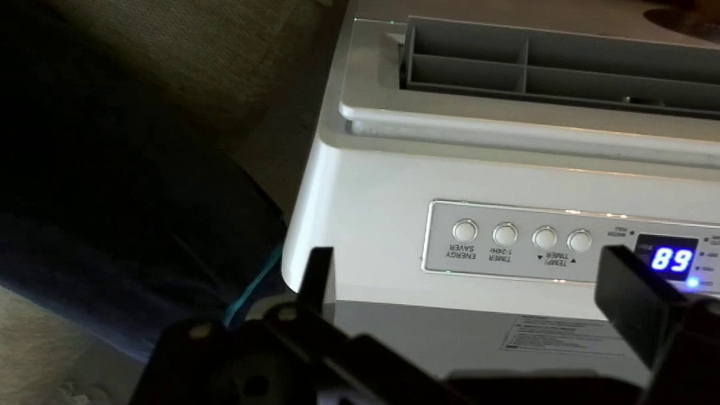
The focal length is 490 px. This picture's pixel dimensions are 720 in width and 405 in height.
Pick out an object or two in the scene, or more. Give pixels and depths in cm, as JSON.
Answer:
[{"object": "lit blue display", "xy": [672, 259], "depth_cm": 31.3}]

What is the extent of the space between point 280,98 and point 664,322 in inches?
17.82

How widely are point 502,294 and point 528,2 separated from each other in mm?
380

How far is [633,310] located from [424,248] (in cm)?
17.8

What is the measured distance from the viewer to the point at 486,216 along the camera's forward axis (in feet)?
1.00

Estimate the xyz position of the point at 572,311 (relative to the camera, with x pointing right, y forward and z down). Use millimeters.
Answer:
(142, 326, 73)

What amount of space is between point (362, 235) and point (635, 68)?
9.30 inches

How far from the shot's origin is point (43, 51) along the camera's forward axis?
32.0 centimetres

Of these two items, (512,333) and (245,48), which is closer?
(512,333)

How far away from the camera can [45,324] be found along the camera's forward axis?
551 mm

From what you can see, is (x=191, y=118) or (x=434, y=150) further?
(x=191, y=118)

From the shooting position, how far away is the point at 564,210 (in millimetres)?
304

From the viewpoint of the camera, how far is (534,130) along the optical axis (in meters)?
0.30

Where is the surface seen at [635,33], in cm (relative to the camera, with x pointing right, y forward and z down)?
(27.1, 47.3, -16.7)

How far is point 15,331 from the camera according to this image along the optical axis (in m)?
0.54

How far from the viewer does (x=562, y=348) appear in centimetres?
38.9

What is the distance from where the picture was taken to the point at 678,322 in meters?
0.12

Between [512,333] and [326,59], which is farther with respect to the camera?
[326,59]
